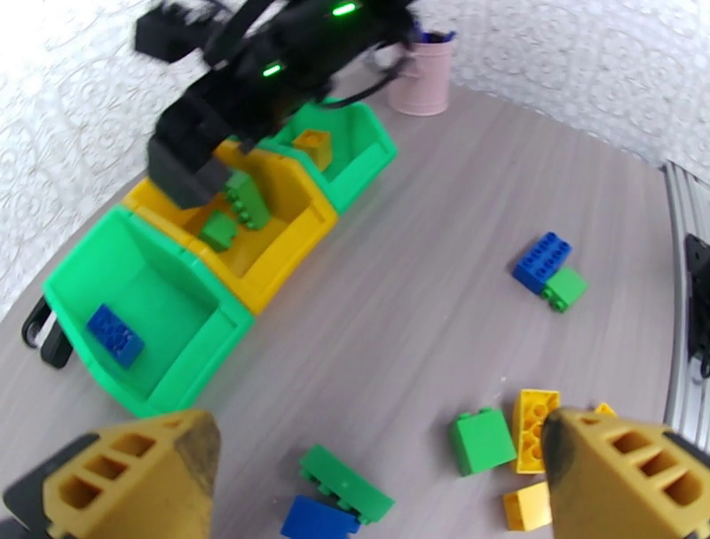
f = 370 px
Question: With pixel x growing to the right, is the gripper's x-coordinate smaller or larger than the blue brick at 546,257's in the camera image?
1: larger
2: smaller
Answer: 2: smaller

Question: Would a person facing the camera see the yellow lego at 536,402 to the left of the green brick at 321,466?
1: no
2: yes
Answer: 2: yes

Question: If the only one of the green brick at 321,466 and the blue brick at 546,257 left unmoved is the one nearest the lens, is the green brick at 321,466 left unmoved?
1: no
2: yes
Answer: 2: yes

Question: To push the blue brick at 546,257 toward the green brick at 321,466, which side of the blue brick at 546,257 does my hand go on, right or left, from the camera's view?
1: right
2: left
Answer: 1: right

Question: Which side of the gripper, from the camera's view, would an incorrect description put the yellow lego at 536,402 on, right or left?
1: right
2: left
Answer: 2: left

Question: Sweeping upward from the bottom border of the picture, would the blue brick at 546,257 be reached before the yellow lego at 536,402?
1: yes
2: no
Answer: 2: no

